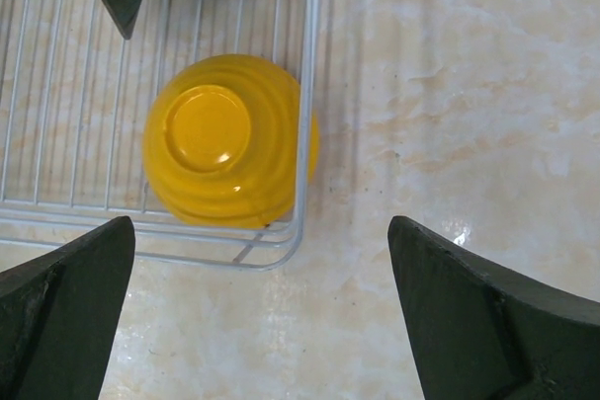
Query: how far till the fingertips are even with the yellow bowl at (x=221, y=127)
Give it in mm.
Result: 101 mm.
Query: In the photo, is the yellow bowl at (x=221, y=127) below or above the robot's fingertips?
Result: Above.
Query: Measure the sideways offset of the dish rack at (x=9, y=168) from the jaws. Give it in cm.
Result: 22.1 cm left.
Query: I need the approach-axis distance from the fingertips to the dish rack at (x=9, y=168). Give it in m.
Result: 0.153 m.
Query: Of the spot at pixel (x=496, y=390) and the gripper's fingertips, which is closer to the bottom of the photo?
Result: The spot at pixel (x=496, y=390).
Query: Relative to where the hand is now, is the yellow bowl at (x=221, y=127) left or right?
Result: Left.
